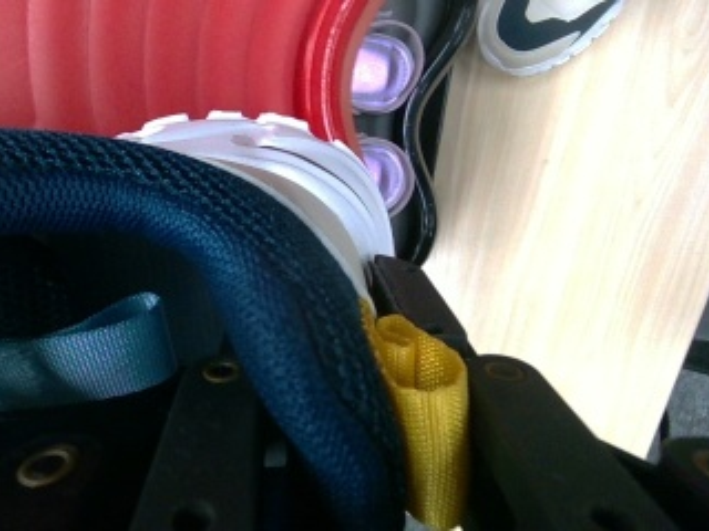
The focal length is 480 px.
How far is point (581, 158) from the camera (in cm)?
41.5
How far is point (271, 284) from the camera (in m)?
0.070
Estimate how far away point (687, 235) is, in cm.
39.9
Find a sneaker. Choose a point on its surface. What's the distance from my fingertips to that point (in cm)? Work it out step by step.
Where the fingertips would meet: at (331, 297), depth ≈ 11.4 cm
Sneaker: at (537, 32), depth ≈ 36.7 cm
Forward = object depth - fingertip depth = 36.7 - 11.4 = 25.3 cm
Right of the fingertips ≈ 18.0 cm
Down from the fingertips ≈ -18.7 cm
Total distance = √(forward² + right² + down²) = √(25.3² + 18.0² + (-18.7)²) = 36.2 cm
